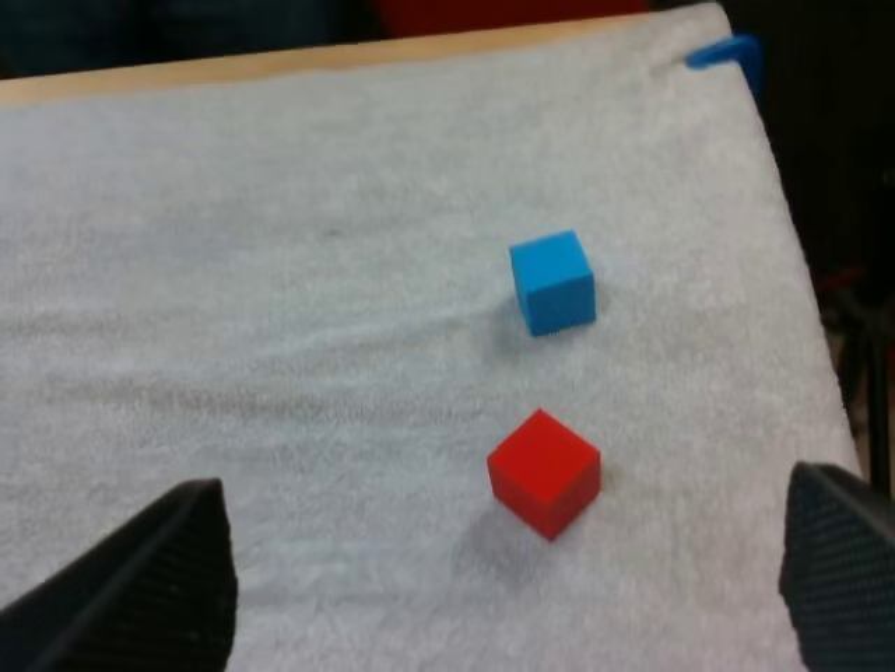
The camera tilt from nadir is 41°.
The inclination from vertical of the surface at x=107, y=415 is 90°.
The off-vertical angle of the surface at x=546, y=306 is 4°.
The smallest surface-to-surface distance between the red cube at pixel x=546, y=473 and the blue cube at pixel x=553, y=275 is 7.7 centimeters.
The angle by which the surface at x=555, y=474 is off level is 3°.
